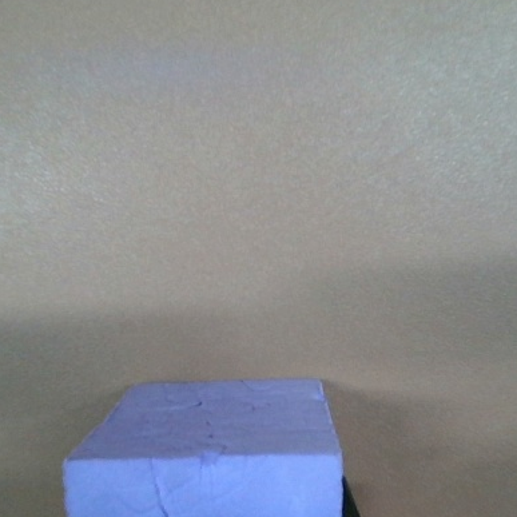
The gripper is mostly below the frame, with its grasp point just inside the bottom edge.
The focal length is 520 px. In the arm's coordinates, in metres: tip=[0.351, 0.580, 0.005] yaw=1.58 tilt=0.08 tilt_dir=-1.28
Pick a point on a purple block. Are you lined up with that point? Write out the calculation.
Purple block: pixel (206, 454)
Going straight down, the gripper lands at: (223, 496)
Error right in the image ≈ 0.003 m
Error up in the image ≈ 0.035 m
Image right, in the arm's axes = (cos(yaw), sin(yaw)) = (cos(1.58), sin(1.58)) = (-0.009, 1.000)
Image up, in the arm's axes = (-sin(yaw), cos(yaw)) = (-1.000, -0.009)
Move = error right * image right + error up * image up = 0.003 * (-0.009, 1.000) + 0.035 * (-1.000, -0.009) = (-0.035, 0.003) m
Goal = tip + move = (0.351, 0.580) + (-0.035, 0.003) = (0.316, 0.583) m
Length of the move = sqrt((-0.035)^2 + 0.003^2) = 0.035 m
Lined up (within 0.02 m)? 0.035 >= 0.02, so no
